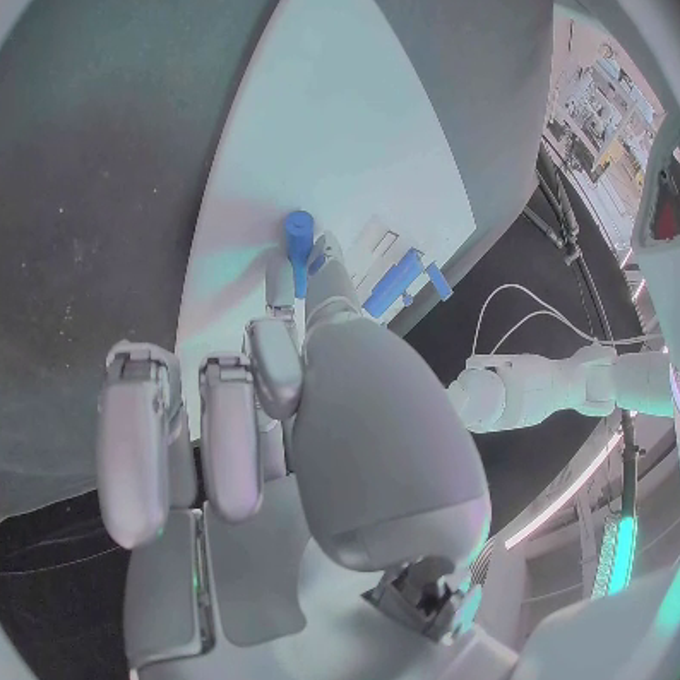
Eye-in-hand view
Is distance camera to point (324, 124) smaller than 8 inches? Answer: Yep.
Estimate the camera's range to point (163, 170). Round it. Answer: 2 inches.
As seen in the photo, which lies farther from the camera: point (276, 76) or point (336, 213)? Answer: Point (336, 213).
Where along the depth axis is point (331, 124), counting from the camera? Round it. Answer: 3 inches.
